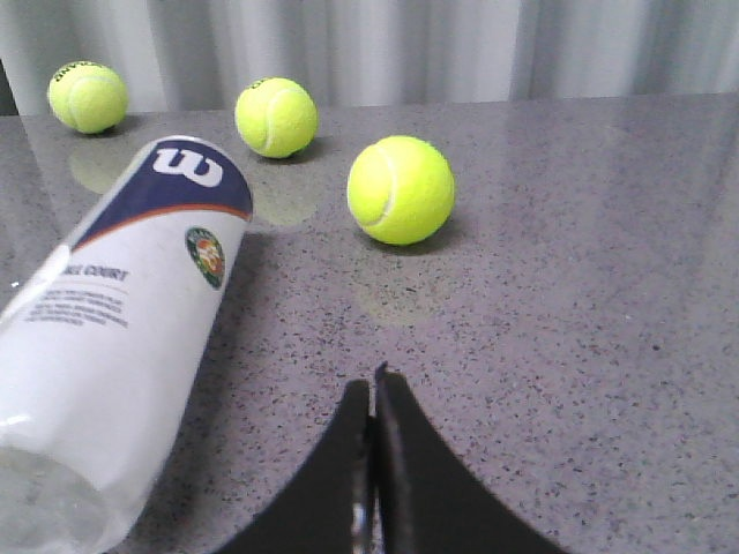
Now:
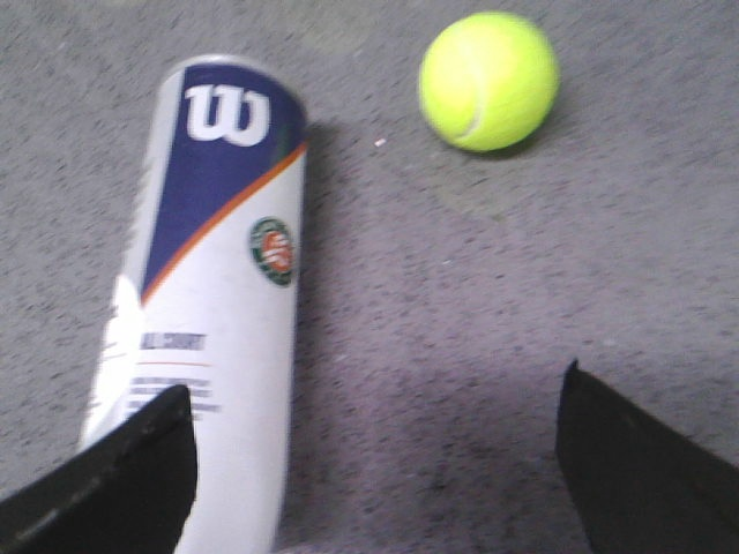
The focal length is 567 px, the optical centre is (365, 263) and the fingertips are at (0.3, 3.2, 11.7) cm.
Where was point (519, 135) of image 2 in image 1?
[426, 232]
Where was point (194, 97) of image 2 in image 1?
[164, 152]
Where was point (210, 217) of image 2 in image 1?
[157, 209]
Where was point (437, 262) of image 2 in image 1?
[354, 317]
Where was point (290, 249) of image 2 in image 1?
[219, 265]
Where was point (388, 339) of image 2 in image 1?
[300, 372]
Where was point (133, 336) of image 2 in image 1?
[57, 274]
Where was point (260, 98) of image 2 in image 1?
[217, 165]
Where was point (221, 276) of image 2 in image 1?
[156, 244]
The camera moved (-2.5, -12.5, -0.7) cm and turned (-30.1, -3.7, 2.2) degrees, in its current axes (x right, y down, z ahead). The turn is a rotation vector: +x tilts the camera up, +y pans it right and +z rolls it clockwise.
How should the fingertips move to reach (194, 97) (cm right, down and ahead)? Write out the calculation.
Match in image 1: (164, 152)
Lens distortion: small
With the camera's turn undone = (164, 152) rotated by (30.1, 3.7, -2.2) degrees = (141, -213)
Parallax in y = -213 - 97 = -310 px
Pixels from centre = -213 - 263 = -476 px
Depth = (focal length * move down - pixels from centre * move ahead) / parallax = (567 * (-12.5) - (-476) * (-0.7)) / (-310) = (-7087.5 - 333.2) / (-310) = -7420.7 / (-310) = 23.9 cm
Right of the camera = (x - centre x) * depth / focal length = (194 - 365) * 23.9 / 567 = -7.2 cm
Down from the camera = (y - centre y) * depth / focal length = (97 - 263) * 23.9 / 567 = -7.0 cm
Offset = (right, down, depth) - fingertips = (-7.2, -7.0, 23.9) - (0.3, 3.2, 11.7) = (-7.5, -10.2, 12.2) cm
Would closing now pinch that exact spot? no
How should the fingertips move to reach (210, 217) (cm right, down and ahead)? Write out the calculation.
Match in image 1: (157, 209)
Lens distortion: small
With the camera's turn undone = (157, 209) rotated by (30.1, 3.7, -2.2) degrees = (150, -126)
Parallax in y = -126 - 217 = -343 px
Pixels from centre = -126 - 263 = -389 px
Depth = (focal length * move down - pixels from centre * move ahead) / parallax = (567 * (-12.5) - (-389) * (-0.7)) / (-343) = (-7087.5 - 272.3) / (-343) = -7359.8 / (-343) = 21.5 cm
Right of the camera = (x - centre x) * depth / focal length = (210 - 365) * 21.5 / 567 = -5.9 cm
Down from the camera = (y - centre y) * depth / focal length = (217 - 263) * 21.5 / 567 = -1.7 cm
Offset = (right, down, depth) - fingertips = (-5.9, -1.7, 21.5) - (0.3, 3.2, 11.7) = (-6.2, -4.9, 9.8) cm
Would closing now pinch that exact spot? no
